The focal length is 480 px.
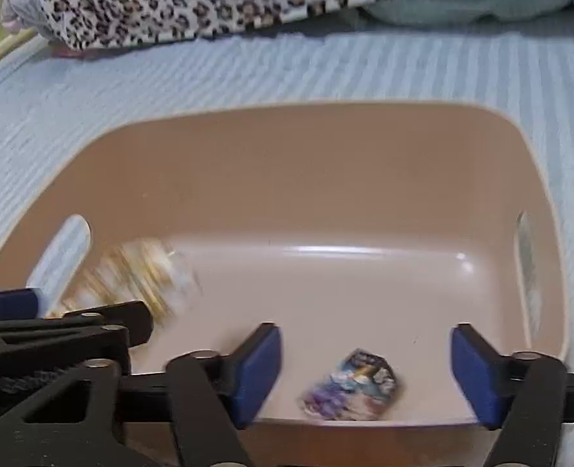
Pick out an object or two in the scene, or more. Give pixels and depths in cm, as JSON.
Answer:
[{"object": "small purple-and-blue packet", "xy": [354, 394], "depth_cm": 25.4}]

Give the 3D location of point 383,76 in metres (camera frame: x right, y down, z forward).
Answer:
(0.108, -0.182, 0.532)

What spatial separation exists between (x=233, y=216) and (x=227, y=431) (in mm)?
297

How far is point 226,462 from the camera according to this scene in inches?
2.50

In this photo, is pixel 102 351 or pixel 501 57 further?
pixel 501 57

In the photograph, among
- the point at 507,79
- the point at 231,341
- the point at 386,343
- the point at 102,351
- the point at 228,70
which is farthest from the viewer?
the point at 228,70

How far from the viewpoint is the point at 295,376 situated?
11.28 inches

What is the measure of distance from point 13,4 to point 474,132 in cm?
97.8

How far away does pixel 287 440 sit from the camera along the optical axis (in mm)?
147

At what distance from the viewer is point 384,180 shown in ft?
1.02

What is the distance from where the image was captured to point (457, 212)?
30.5 centimetres

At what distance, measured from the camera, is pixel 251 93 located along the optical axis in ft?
1.87

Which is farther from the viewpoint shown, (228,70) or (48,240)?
(228,70)

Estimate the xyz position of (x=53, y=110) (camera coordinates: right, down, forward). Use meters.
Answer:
(-0.377, -0.188, 0.688)

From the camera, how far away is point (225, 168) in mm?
338

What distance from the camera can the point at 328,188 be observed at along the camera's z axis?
0.33 meters

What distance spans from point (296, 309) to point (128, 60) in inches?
24.45

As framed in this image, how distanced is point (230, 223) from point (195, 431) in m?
0.30
